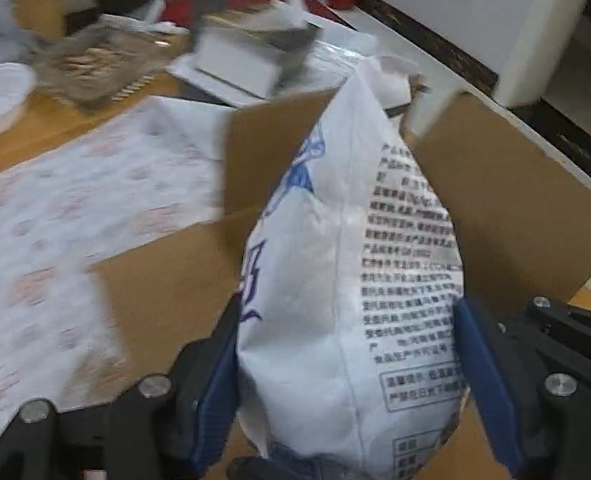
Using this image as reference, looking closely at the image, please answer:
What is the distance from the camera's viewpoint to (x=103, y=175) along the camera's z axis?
404 mm

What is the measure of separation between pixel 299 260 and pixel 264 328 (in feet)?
0.060

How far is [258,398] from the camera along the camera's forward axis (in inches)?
3.86

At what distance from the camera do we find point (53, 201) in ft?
1.231

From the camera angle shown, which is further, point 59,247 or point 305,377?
point 59,247

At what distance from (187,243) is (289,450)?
0.146 m

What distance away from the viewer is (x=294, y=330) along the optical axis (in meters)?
0.102

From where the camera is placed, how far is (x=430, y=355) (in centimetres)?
10.8

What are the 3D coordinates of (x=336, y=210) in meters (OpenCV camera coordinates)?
(0.010, -0.007, 0.105)

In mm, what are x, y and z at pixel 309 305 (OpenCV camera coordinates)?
(3, 16, 103)

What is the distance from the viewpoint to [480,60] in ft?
5.014

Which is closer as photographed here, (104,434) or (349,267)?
(104,434)

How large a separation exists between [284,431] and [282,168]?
6.51 inches

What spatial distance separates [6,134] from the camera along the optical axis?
16.78 inches

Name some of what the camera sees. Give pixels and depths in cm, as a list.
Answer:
- tray (98, 61): 50.1 cm
- white snack bag (352, 298): 10.7 cm
- open cardboard box (508, 220): 24.3 cm

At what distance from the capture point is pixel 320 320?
0.340ft

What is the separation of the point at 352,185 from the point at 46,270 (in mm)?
325

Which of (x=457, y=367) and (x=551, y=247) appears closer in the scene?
(x=457, y=367)
